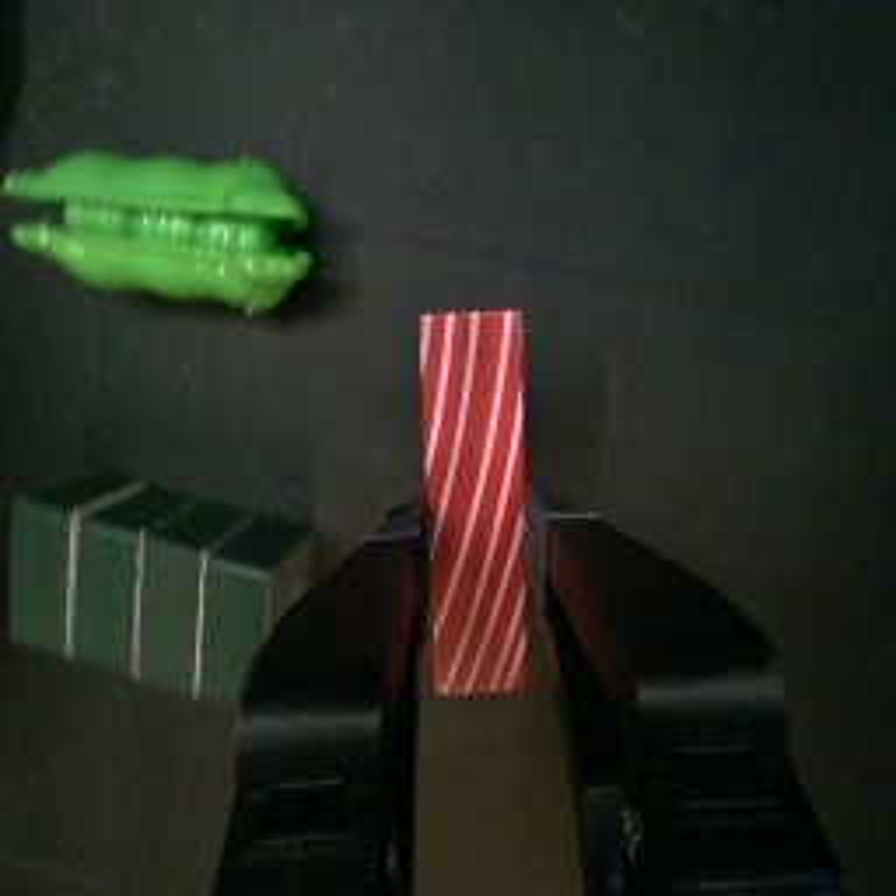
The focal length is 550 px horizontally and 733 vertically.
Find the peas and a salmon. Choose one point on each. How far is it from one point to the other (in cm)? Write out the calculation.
Peas: at (166, 229), depth: about 17.0 cm
Salmon: at (474, 495), depth: about 12.8 cm
Difference across the image: about 11.1 cm
Depth difference = 17.0 - 12.8 = 4.2 cm
Total distance = sqrt(difference across the image^2 + depth difference^2) = sqrt(11.1^2 + 4.2^2) = 11.9 cm
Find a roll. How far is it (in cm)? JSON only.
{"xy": [145, 579], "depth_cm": 17.0}
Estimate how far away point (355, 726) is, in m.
0.071
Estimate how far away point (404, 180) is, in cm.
18.3
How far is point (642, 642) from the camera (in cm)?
7.7
